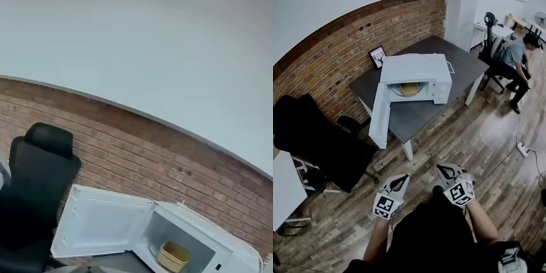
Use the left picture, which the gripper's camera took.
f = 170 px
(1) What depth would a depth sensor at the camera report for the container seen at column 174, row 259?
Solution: 509 mm
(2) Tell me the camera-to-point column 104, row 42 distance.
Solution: 1146 mm
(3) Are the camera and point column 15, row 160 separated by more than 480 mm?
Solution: yep
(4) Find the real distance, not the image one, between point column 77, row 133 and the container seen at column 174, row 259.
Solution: 1010 mm
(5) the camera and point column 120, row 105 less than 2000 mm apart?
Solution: yep
